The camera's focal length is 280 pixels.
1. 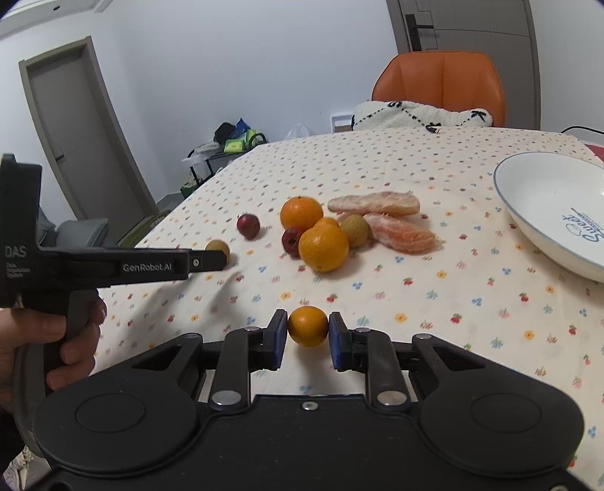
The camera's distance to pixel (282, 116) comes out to 182.2 centimeters.
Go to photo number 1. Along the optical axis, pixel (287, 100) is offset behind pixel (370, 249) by 149.6 centimeters.
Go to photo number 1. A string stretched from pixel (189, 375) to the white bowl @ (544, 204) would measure 32.4 centimeters.
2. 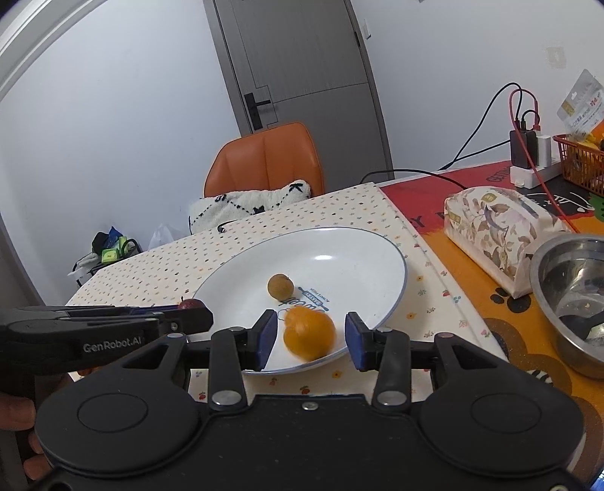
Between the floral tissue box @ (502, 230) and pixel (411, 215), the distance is 20.0 centimeters.
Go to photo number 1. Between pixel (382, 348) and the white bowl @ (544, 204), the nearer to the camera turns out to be pixel (382, 348).
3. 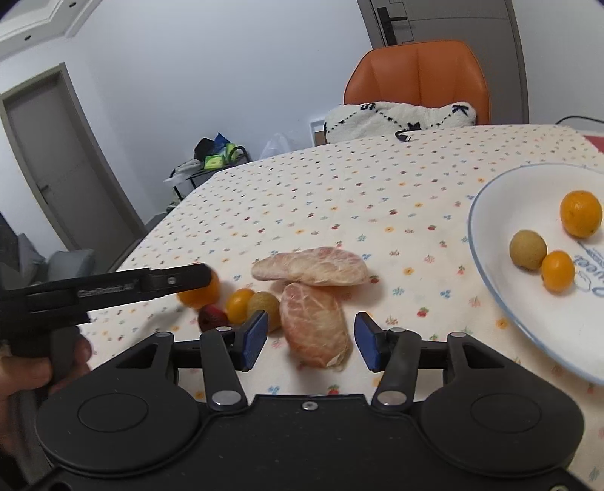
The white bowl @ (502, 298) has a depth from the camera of 11.4 centimeters.
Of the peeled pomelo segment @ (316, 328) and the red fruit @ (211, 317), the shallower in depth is the peeled pomelo segment.
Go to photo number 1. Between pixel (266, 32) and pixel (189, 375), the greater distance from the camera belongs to pixel (266, 32).
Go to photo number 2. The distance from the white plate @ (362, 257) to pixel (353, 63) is 169.9 centimeters.
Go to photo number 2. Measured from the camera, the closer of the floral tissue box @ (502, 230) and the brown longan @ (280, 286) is the floral tissue box.
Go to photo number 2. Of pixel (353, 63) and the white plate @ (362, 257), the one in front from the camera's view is the white plate @ (362, 257).
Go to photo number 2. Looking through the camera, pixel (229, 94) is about 150.7 centimeters away.
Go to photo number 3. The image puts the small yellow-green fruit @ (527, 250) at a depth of 14.2 centimeters.
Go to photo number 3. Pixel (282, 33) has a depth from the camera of 131.2 centimeters.
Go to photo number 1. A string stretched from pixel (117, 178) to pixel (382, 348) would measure 294.5 centimeters.
